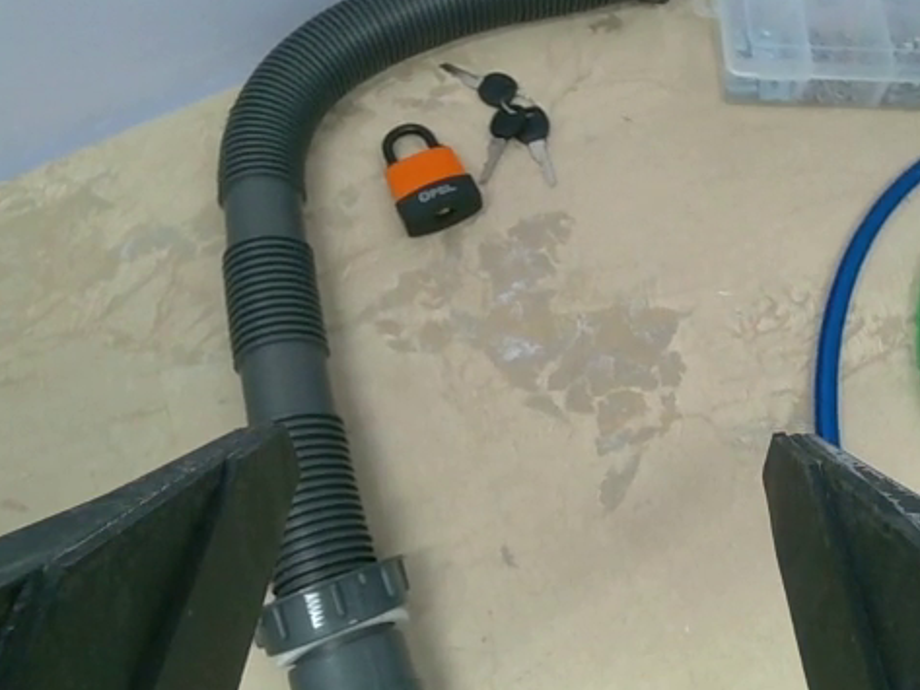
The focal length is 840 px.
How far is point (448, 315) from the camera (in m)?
0.459
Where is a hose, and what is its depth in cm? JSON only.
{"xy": [331, 621], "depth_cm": 33.3}
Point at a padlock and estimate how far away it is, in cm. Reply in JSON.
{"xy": [428, 179], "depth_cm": 46.8}
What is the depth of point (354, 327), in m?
0.453
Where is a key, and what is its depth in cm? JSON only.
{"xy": [508, 115], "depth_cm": 50.9}
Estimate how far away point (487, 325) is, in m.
0.458
